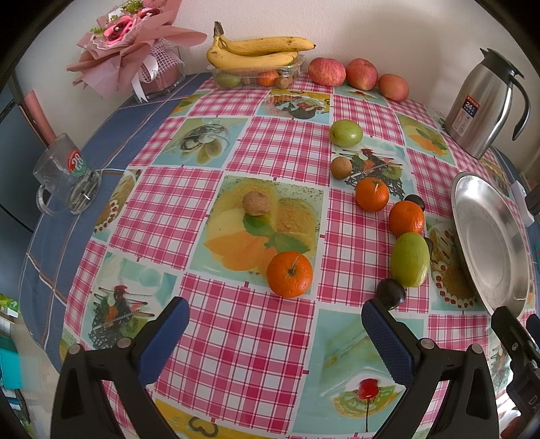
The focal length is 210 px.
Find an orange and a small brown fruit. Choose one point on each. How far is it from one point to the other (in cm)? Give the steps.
Orange: at (372, 191), depth ≈ 18.6 cm
Small brown fruit: at (255, 203), depth ≈ 19.2 cm
Gap across the image ≈ 11.5 cm
Depth gap = 19.2 − 18.6 = 0.6 cm
Total distance = √(gap across the image² + depth gap²) = √(11.5² + 0.6²) = 11.5 cm
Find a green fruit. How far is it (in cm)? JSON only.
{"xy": [409, 259], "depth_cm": 15.0}
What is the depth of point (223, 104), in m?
0.306
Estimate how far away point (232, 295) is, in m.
0.175
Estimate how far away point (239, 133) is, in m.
0.271
